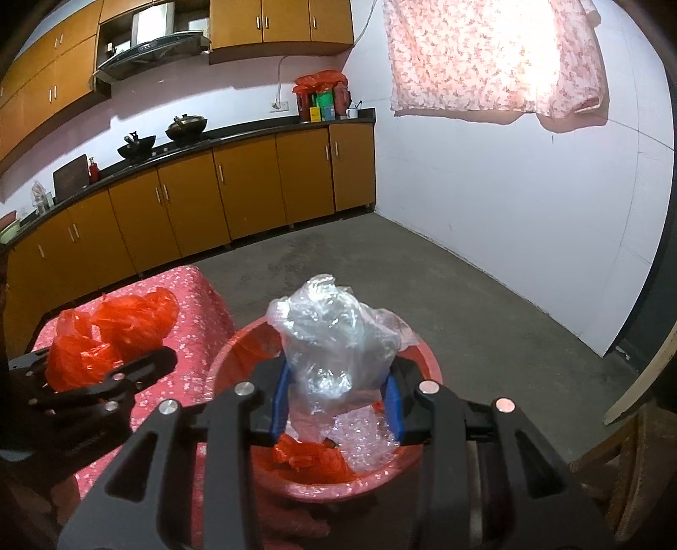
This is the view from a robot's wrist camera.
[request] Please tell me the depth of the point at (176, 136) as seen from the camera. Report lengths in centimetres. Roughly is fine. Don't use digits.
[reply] one hundred thirty-two centimetres
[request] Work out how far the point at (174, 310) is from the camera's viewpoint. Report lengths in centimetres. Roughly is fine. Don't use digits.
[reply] fifteen centimetres
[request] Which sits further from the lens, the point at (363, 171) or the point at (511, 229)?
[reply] the point at (363, 171)
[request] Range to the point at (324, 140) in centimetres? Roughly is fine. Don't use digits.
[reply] one hundred sixty-one centimetres
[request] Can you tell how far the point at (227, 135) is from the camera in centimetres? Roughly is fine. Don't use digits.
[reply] one hundred seventy-four centimetres
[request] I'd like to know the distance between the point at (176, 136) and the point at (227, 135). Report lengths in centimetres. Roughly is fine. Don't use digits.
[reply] fifty centimetres
